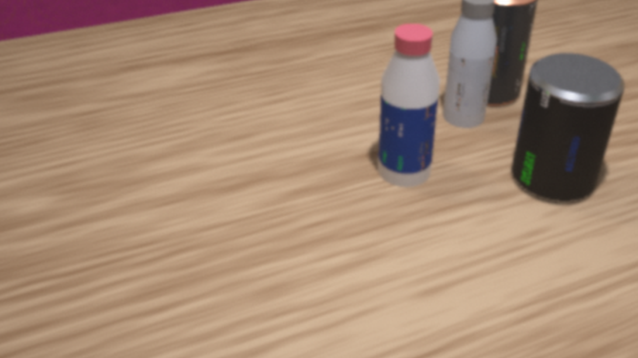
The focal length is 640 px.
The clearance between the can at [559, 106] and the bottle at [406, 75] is 7.2 cm.
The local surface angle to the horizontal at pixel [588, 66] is 0 deg.
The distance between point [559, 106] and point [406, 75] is 12.1 cm.
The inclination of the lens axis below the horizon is 40 deg.
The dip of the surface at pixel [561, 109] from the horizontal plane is 90 deg.
